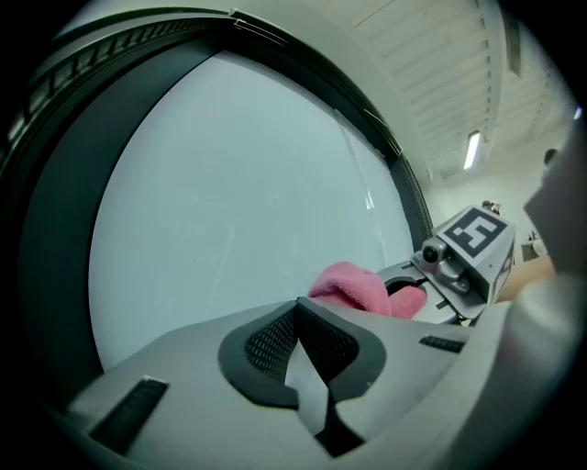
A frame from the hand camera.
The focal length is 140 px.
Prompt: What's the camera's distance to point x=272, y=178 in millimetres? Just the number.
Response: 143

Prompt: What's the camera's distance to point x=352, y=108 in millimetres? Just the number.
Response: 365

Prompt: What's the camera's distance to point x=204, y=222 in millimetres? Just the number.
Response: 93

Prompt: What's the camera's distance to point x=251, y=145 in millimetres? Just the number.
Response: 137

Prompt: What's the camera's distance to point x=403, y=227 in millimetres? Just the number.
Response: 451

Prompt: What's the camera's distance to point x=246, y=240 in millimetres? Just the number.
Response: 110

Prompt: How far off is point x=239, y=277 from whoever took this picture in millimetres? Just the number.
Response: 99

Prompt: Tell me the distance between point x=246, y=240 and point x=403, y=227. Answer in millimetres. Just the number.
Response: 564

